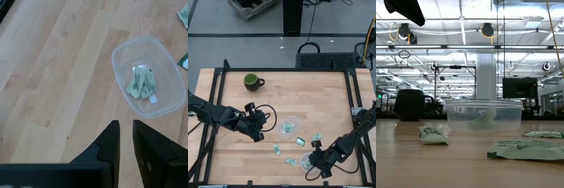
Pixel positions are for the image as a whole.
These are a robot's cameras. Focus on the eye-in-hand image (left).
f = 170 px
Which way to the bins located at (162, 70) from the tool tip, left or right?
right
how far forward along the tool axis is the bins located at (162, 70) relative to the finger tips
0.231 m
